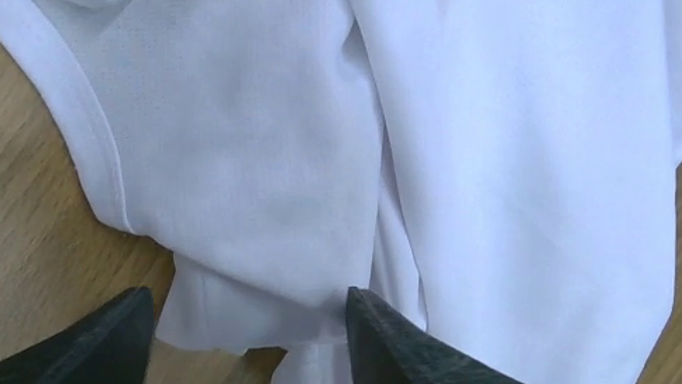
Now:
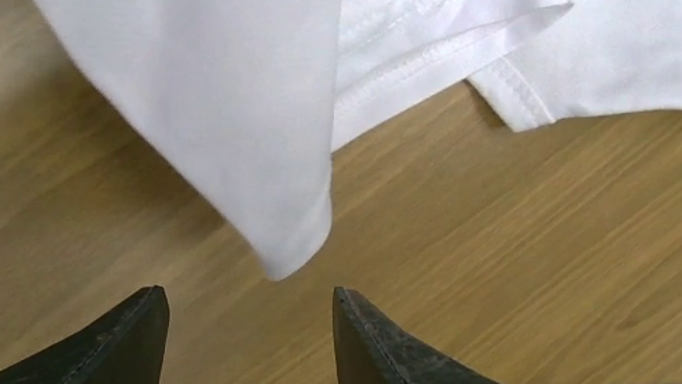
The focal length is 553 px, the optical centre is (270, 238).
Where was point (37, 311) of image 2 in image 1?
out of view
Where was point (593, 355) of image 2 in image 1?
out of view
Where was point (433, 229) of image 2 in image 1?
out of view
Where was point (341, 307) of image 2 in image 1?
on the gripper
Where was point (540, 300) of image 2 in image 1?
out of view
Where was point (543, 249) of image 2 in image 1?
out of view
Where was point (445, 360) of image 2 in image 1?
on the gripper
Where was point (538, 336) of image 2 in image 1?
out of view
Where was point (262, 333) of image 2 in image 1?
out of view
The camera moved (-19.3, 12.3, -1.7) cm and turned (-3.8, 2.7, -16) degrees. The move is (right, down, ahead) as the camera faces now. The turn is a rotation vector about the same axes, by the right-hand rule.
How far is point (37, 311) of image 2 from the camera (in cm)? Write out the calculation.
In image 1: out of view, so can't triangulate
Depth ≈ 19.2 cm
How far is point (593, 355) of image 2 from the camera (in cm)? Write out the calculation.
In image 1: out of view, so can't triangulate
Depth ≈ 27.8 cm
